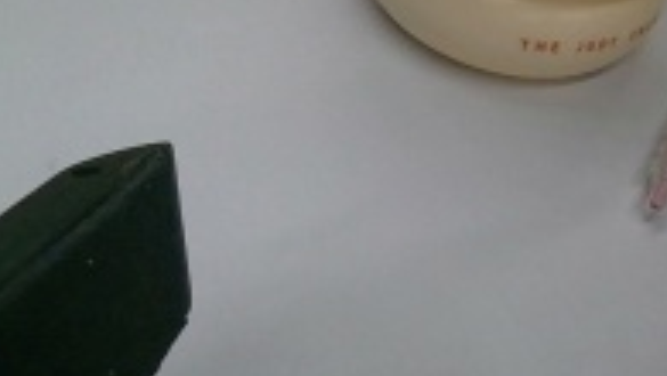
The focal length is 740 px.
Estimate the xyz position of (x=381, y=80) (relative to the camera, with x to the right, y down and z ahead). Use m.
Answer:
(0.014, -0.031, 0.216)

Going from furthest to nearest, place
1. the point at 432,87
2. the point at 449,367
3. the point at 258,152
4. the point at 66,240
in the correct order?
the point at 432,87 → the point at 258,152 → the point at 449,367 → the point at 66,240

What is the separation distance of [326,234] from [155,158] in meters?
0.094

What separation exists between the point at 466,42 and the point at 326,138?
0.049 m

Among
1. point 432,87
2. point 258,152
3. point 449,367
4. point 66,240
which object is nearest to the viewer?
point 66,240

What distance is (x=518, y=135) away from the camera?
0.207 meters

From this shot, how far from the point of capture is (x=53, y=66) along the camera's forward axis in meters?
0.208

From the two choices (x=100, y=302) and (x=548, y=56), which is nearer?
(x=100, y=302)

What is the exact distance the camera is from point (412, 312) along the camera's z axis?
0.170 m

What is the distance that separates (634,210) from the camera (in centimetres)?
19.3

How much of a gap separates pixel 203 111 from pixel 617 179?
0.375 ft

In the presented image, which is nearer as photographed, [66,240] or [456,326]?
[66,240]

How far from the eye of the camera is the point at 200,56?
214 mm

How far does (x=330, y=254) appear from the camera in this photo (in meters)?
0.178

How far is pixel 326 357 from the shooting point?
0.531 ft

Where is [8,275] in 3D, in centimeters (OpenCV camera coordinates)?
(-2.7, 0.7, 6.8)

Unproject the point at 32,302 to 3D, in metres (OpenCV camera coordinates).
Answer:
(-0.025, 0.010, 0.069)

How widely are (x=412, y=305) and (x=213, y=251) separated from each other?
4.7 cm

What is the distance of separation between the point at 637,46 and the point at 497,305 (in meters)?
0.119

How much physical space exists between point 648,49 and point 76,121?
176 millimetres

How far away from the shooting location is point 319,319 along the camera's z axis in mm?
167

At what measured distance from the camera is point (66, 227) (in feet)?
0.248

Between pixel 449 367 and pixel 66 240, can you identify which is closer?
pixel 66 240
